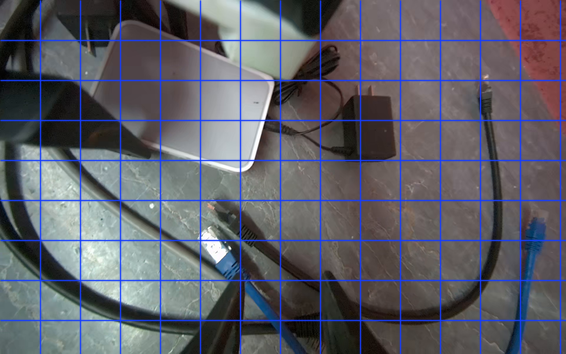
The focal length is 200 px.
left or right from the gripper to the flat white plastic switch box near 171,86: Left
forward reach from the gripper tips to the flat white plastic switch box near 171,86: 79 mm
